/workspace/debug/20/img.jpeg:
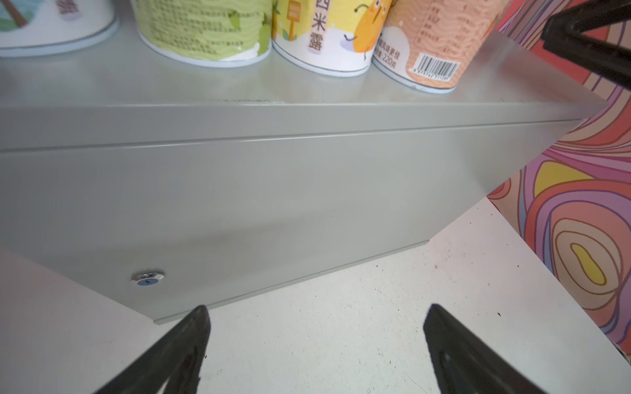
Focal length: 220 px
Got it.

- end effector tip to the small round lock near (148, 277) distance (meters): 0.197
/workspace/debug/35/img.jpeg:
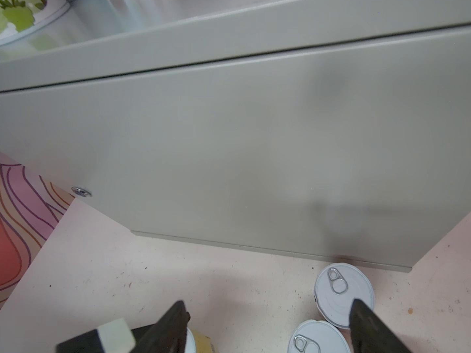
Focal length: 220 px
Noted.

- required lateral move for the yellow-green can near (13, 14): left
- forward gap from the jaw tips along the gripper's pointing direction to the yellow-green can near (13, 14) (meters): 0.154
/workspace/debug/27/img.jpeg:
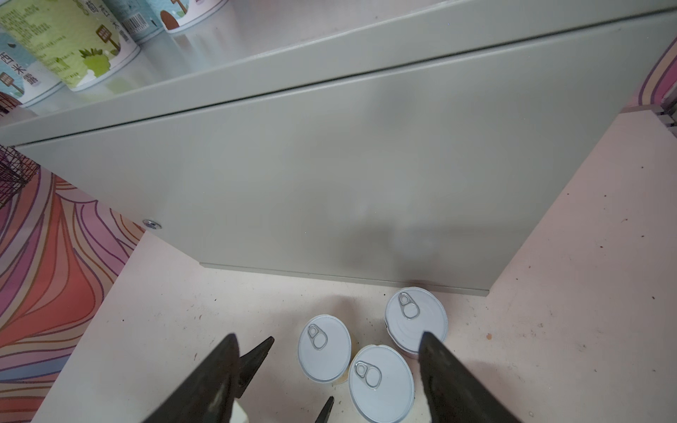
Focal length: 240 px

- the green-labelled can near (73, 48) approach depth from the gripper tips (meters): 0.175
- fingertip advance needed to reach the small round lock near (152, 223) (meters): 0.265
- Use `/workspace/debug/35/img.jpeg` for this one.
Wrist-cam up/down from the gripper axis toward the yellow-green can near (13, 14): up
